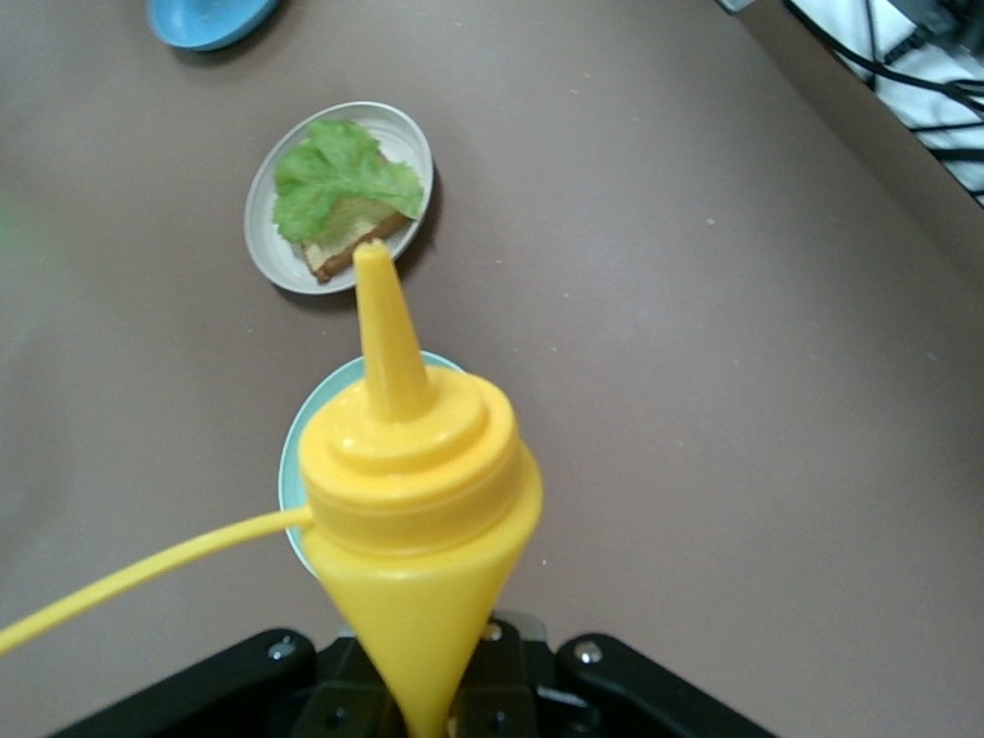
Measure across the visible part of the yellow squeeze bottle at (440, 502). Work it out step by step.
Physical size: about 4.3 cm
Endpoints: (300, 461), (532, 529)
Size in the image = sqrt((532 - 300)^2 + (529 - 461)^2) = 242 px
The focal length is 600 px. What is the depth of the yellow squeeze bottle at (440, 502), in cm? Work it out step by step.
Depth = focal length * physical size / size in the image = 600 * 4.3 / 242 = 10.7 cm
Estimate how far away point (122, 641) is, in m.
0.53
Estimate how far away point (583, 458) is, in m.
0.45
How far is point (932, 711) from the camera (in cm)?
34.4
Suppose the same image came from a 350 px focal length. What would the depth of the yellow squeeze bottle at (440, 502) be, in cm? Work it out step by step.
Depth = focal length * physical size / size in the image = 350 * 4.3 / 242 = 6.2 cm
